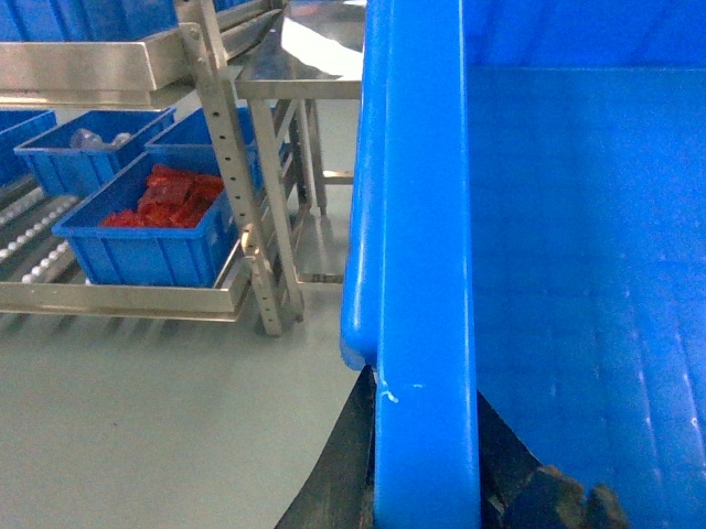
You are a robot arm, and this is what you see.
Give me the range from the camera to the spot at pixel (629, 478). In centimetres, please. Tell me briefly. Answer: The depth of the spot at pixel (629, 478) is 20.0 centimetres.
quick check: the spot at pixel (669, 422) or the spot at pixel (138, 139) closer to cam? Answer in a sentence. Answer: Between the spot at pixel (669, 422) and the spot at pixel (138, 139), the one more in the foreground is the spot at pixel (669, 422).
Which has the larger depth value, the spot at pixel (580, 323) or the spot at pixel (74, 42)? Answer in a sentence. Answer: In this photo, of the spot at pixel (580, 323) and the spot at pixel (74, 42), the more distant one is the spot at pixel (74, 42).
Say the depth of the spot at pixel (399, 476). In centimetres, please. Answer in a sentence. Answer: The camera is separated from the spot at pixel (399, 476) by 6.3 centimetres.
